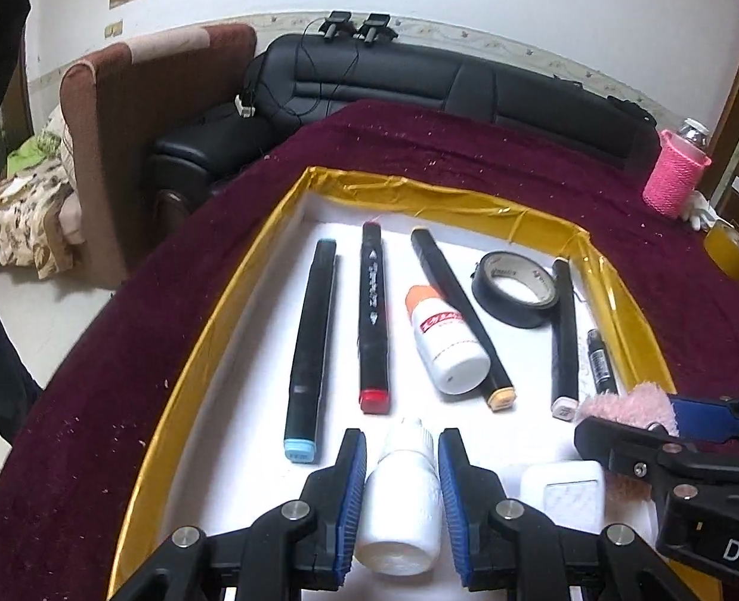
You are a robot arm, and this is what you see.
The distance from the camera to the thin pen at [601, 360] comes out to 19 centimetres.
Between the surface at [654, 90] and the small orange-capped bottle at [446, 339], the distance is 197 centimetres.
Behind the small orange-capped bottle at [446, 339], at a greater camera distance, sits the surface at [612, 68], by 101 centimetres.
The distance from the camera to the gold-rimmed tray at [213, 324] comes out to 14 centimetres.
